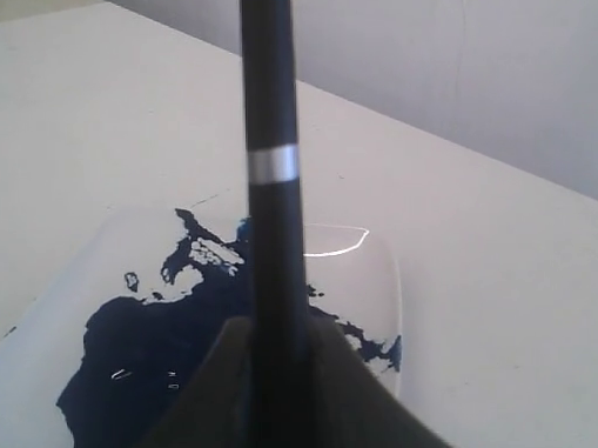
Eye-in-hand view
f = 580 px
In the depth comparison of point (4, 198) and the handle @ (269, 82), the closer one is the handle @ (269, 82).
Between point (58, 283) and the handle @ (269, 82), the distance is thirty-six centimetres.
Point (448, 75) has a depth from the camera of sixty-four centimetres.
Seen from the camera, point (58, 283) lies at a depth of forty-one centimetres.
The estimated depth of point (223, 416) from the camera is eight centimetres.
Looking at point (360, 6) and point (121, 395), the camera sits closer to point (121, 395).
